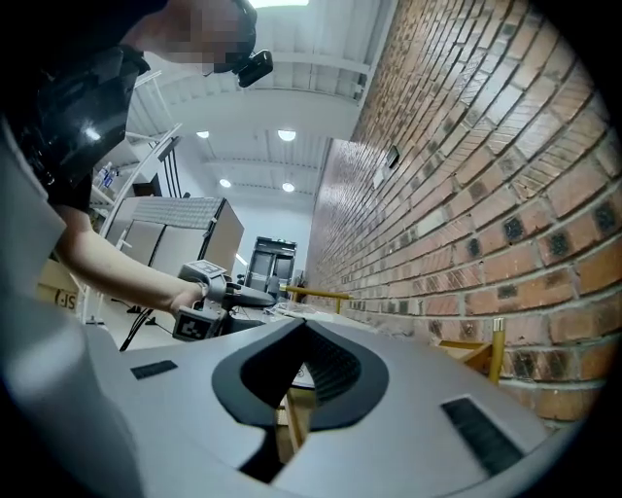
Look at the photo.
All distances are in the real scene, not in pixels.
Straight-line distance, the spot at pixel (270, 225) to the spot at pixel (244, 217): 5 feet.
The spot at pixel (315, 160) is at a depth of 18 feet.
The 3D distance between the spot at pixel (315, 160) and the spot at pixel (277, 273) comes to 16 feet.
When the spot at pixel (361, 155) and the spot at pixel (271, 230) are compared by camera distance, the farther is the spot at pixel (271, 230).
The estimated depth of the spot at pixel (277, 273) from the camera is 20 feet.
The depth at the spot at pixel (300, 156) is 17 feet.
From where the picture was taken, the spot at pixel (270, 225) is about 22 feet away.
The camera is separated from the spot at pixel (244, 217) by 22 feet.
